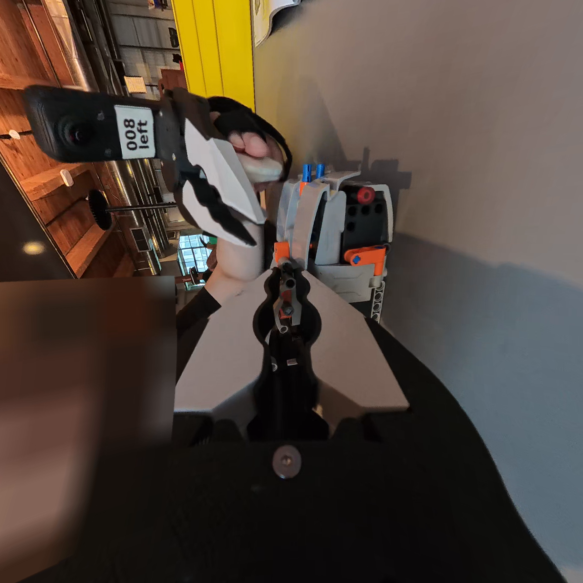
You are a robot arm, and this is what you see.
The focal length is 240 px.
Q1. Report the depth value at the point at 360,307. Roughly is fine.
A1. 16 cm

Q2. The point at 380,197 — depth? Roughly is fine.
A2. 13 cm

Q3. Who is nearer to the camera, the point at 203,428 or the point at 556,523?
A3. the point at 203,428

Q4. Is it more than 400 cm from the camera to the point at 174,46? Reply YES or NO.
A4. NO

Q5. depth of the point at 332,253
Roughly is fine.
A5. 14 cm

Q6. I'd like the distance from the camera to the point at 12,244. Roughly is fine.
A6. 253 cm

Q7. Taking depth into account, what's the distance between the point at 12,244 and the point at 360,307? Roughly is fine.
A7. 381 cm

